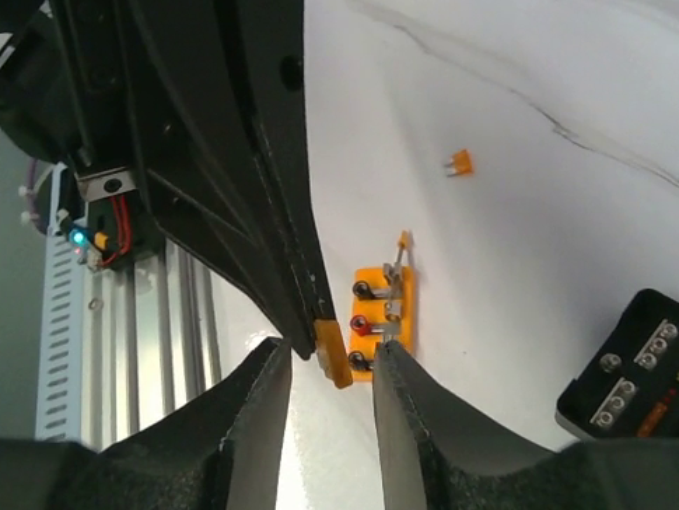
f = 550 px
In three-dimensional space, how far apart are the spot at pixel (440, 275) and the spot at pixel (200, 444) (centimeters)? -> 30.5 cm.
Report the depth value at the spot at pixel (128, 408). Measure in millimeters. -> 397 mm.
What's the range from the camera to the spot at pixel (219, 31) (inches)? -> 5.7 in.
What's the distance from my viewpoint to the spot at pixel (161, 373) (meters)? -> 0.402 m.
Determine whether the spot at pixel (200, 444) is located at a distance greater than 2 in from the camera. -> Yes.
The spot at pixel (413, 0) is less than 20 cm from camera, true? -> No.
